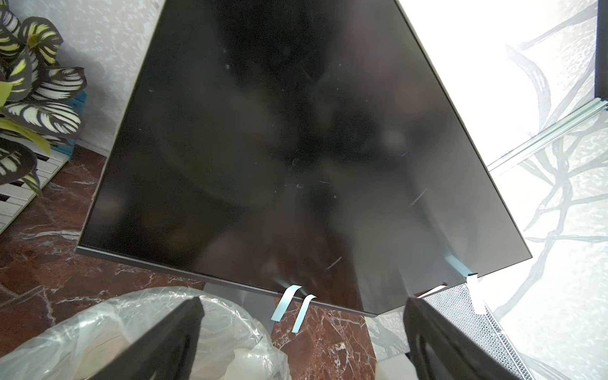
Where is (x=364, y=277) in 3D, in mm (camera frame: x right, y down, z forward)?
(112, 149, 382)

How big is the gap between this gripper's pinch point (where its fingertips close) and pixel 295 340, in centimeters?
57.8

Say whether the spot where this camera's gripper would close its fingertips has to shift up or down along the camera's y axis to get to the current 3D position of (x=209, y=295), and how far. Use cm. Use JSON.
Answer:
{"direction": "down", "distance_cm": 5.0}

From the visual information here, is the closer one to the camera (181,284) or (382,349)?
(181,284)

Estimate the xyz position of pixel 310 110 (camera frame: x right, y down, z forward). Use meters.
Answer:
(0.006, -0.054, 0.156)

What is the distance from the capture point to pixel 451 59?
19.49 inches

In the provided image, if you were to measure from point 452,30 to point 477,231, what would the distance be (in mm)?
409

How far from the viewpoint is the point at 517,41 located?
0.488m

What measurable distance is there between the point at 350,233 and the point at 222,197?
163 millimetres

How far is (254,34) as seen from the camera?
12.1 cm

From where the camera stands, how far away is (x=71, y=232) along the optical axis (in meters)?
0.377

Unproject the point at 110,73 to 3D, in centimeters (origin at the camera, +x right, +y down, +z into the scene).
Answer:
(-38.0, -21.2, 41.9)

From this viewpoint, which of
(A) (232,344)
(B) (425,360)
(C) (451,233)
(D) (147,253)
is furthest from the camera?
(C) (451,233)

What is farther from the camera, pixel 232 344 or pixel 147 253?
pixel 147 253

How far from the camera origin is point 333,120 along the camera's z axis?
6.42 inches

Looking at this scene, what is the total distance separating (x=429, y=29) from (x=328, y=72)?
18.31 inches

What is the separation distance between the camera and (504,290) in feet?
2.092

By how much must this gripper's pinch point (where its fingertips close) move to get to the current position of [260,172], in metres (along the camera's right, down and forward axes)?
(-0.038, -0.064, 0.096)

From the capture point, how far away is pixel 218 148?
17.0cm

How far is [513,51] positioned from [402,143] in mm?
584

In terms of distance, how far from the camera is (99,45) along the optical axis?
388 millimetres

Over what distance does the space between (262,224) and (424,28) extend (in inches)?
19.89

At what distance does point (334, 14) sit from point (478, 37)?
0.559 m

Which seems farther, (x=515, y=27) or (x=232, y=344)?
(x=515, y=27)

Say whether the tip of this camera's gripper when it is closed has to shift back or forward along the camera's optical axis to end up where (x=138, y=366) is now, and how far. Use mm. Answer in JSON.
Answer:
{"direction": "back", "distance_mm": 35}

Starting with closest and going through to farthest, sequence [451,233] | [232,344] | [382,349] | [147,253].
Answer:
[232,344] → [147,253] → [451,233] → [382,349]

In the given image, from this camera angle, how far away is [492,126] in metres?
0.647
